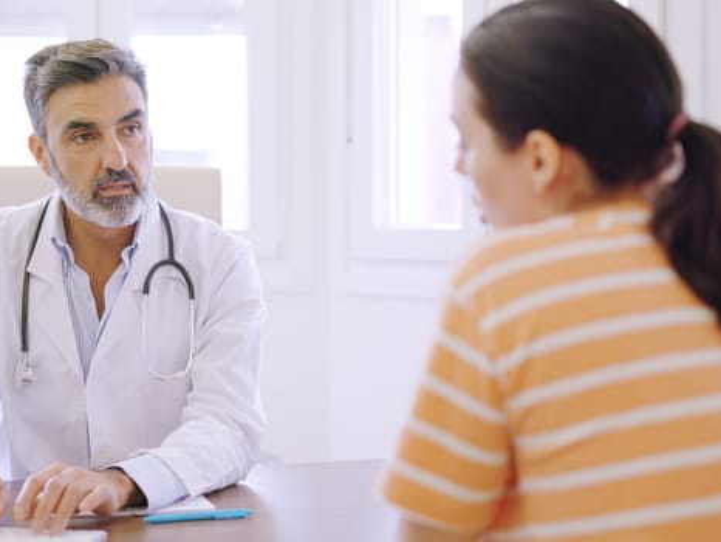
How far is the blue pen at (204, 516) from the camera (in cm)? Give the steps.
Opposite edges: (142, 518), (252, 512)
Real size parallel to the image plane ≈ 13.5 cm
Size in the image = √((252 − 142)² + (518 − 512)²) = 110 px
Focal length ≈ 2150 px
Depth = focal length × real size ÷ size in the image = 2150 × 13.5 ÷ 110 = 263.9 cm
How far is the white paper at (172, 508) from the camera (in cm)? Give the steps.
Opposite edges: (114, 513), (215, 505)
Real size parallel to the image plane ≈ 12.7 cm
Size in the image = √((215 − 114)² + (513 − 505)²) = 101 px
Depth = focal length × real size ÷ size in the image = 2150 × 12.7 ÷ 101 = 270.3 cm
